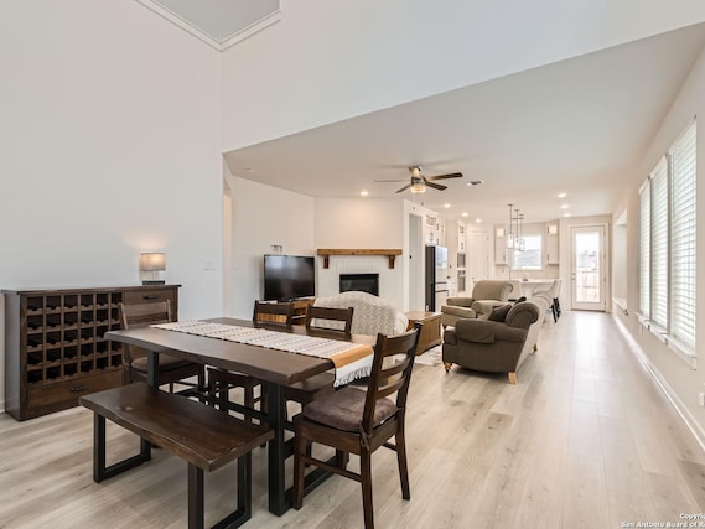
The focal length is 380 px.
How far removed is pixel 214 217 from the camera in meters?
4.82

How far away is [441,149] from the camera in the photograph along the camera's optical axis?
4.65 metres

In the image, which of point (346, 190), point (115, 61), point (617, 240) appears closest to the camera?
point (115, 61)

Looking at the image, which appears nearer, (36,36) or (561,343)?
(36,36)

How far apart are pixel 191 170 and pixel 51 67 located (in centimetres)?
156

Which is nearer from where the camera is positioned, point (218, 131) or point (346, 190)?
point (218, 131)

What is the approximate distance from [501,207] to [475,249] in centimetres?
342

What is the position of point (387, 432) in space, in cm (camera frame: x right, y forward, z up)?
(17, 191, -85)

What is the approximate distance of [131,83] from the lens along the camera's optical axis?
3.95 meters

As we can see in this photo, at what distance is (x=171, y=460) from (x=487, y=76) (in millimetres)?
3591

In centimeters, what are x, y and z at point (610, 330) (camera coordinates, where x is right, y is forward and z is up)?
(509, 763, -130)

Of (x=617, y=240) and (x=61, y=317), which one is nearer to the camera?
(x=61, y=317)

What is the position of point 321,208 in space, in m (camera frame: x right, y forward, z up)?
(-0.66, 7.84, 1.17)

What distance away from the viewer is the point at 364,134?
13.6ft

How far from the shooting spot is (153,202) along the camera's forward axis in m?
4.13

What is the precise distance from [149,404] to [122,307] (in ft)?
3.38

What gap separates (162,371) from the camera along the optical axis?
8.65 feet

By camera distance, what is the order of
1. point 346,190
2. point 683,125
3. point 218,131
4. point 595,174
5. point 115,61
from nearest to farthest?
point 683,125, point 115,61, point 218,131, point 595,174, point 346,190

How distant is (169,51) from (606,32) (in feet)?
14.1

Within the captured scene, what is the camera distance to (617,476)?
2317 mm

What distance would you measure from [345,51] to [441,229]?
7.59m

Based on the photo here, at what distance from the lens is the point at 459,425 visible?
9.89 feet

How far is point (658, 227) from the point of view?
13.8 ft
